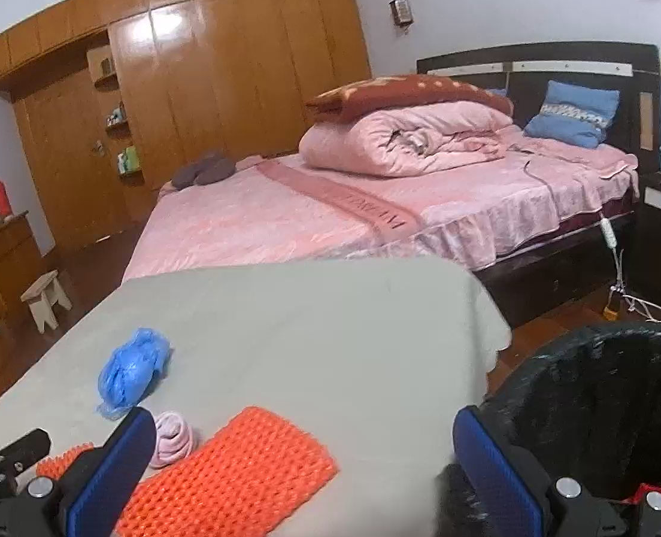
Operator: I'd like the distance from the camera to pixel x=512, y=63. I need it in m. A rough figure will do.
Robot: Approx. 1.7 m
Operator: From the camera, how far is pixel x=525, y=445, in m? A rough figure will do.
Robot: Approx. 0.2 m
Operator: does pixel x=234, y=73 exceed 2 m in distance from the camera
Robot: Yes
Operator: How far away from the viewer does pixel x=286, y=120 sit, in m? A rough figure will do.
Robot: Approx. 3.2 m
